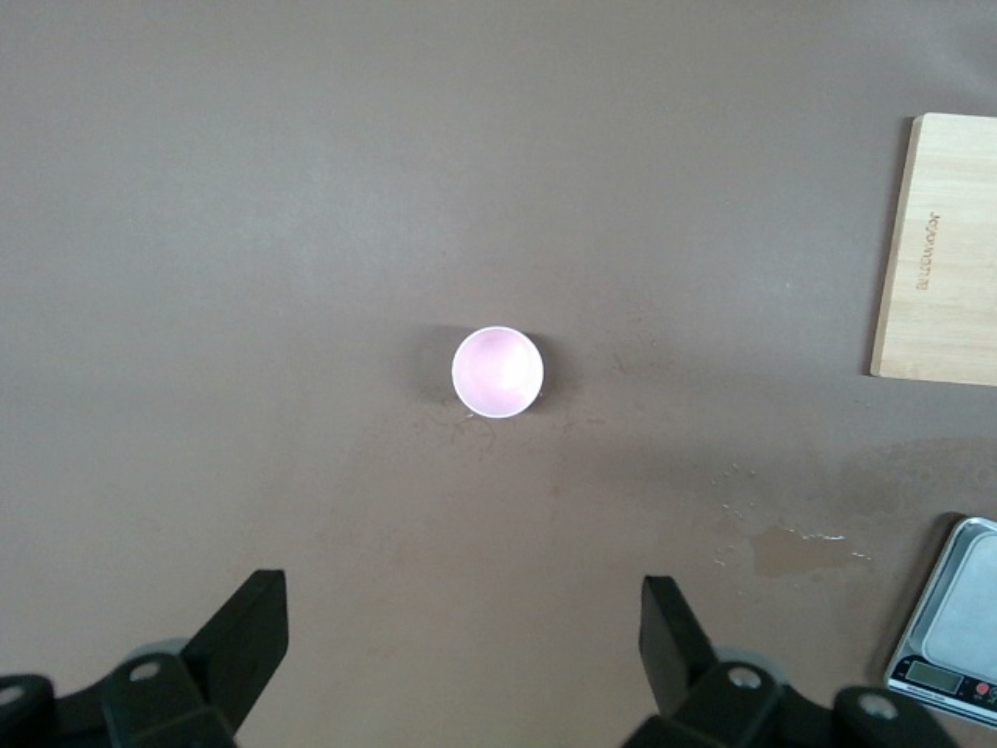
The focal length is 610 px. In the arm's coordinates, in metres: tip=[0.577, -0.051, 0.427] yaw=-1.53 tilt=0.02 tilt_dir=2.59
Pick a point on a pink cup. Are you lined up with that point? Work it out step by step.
Pink cup: at (496, 370)
Spot straight below the gripper: (498, 402)
Offset right in the picture ~ -0.002 m
Offset up in the picture ~ 0.029 m
Picture right, in the arm's axes = (cos(yaw), sin(yaw)) = (cos(-1.53), sin(-1.53)) = (0.041, -0.999)
Picture up, in the arm's axes = (-sin(yaw), cos(yaw)) = (0.999, 0.041)
Move = offset right * picture right + offset up * picture up = -0.002 * (0.041, -0.999) + 0.029 * (0.999, 0.041) = (0.029, 0.003) m
New position = tip + move = (0.577, -0.051) + (0.029, 0.003) = (0.606, -0.048) m
Length of the move = sqrt(0.029**2 + 0.003**2) = 0.029 m
Lined up (within 0.02 m)? 0.029 >= 0.02, so no
